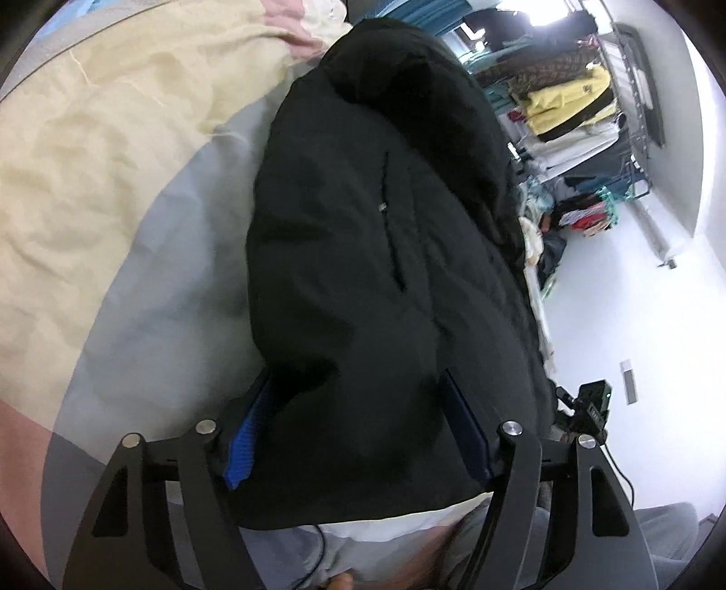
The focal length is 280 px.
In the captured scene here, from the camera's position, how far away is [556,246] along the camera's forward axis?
1946 millimetres

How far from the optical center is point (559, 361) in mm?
1784

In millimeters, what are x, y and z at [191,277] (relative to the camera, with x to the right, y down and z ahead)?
(-76, -10, 110)

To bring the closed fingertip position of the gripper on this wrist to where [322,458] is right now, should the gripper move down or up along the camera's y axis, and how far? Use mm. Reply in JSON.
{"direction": "down", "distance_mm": 23}

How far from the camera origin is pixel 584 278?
184.2 centimetres

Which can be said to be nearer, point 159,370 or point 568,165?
point 159,370

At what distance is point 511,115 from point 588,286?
5.239 feet

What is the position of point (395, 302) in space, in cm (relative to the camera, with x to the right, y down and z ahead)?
(1.8, 0.2, 13.5)

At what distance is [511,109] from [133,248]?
215.8 centimetres

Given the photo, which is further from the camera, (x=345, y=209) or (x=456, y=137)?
(x=456, y=137)

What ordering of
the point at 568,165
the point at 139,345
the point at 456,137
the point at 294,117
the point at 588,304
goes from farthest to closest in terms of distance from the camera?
the point at 588,304 → the point at 568,165 → the point at 456,137 → the point at 294,117 → the point at 139,345

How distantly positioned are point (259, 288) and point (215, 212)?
5.5cm

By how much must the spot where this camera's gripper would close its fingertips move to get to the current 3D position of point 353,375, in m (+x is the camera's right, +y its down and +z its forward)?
(-0.002, -0.007, -0.029)

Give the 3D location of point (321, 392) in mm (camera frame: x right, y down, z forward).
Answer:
(-13, 33, 96)

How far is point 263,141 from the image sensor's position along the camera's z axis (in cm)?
17.3

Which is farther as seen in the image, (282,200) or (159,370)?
(282,200)

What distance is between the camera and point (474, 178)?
32.7 centimetres

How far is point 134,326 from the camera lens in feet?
0.28

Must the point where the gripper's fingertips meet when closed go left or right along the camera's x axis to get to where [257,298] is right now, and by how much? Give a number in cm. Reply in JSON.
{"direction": "left", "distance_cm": 4.3}

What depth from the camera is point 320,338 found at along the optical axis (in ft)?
0.34

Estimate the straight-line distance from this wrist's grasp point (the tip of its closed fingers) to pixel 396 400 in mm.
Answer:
28

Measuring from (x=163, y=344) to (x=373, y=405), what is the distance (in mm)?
88

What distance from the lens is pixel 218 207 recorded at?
0.13 m

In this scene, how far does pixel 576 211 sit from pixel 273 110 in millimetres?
2370

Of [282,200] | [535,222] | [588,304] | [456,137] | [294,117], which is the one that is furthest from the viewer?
[535,222]

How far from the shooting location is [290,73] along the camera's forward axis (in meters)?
0.23

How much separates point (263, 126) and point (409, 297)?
16.9 cm
